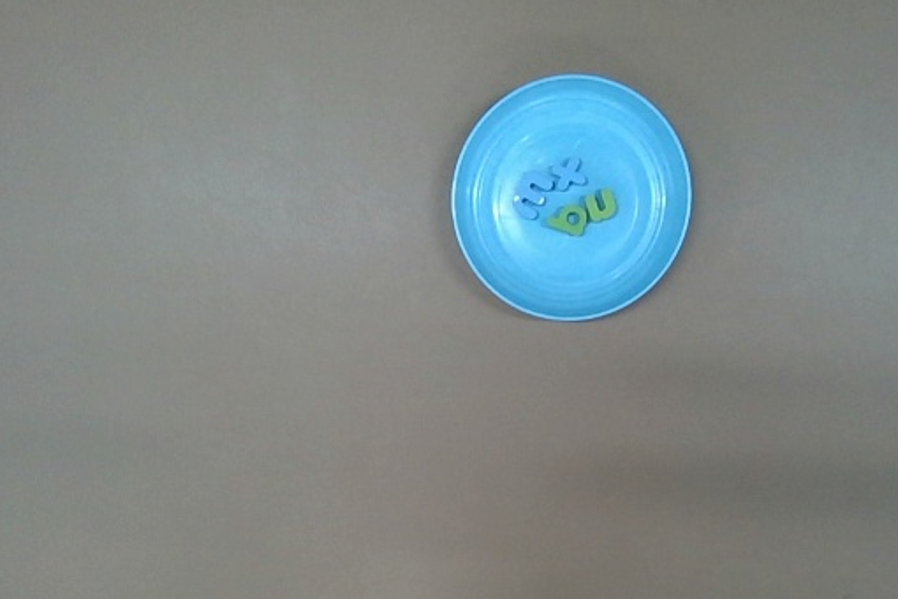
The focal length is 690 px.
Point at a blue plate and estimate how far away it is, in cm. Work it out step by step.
Pixel: (573, 178)
Endpoints: (571, 76), (571, 319)
Size in pixels = 319 − 76 = 243 px
Actual size ≈ 19.9 cm
Depth = focal length × actual size ÷ size in pixels = 690 × 19.9 ÷ 243 = 56.5 cm
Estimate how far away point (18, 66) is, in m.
0.593
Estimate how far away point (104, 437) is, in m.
0.650
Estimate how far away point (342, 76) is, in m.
0.584
